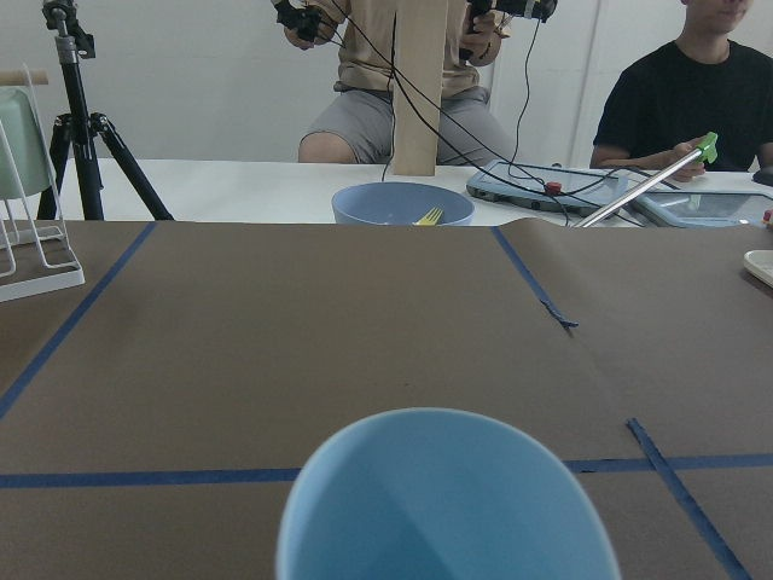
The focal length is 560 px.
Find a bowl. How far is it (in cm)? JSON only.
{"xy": [384, 202], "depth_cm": 84.4}
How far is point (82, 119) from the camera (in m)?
0.74
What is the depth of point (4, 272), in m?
0.50
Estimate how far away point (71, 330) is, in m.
0.44
